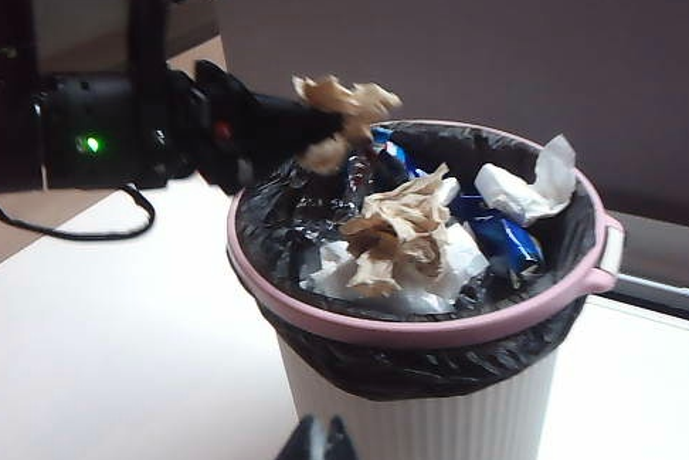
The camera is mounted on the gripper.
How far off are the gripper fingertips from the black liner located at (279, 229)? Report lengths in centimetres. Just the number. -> 37
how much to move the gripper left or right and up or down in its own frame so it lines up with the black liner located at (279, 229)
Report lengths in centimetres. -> 7 to the left, 19 down
